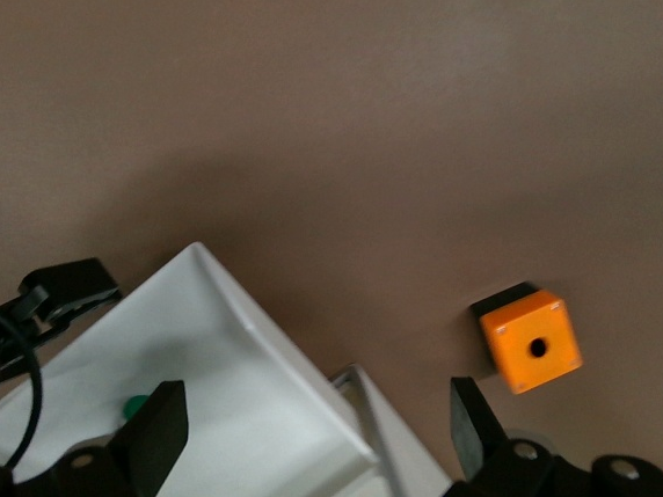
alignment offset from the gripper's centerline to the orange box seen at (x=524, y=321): 18.3 cm to the right, 6.7 cm down
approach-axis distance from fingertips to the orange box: 25.8 cm
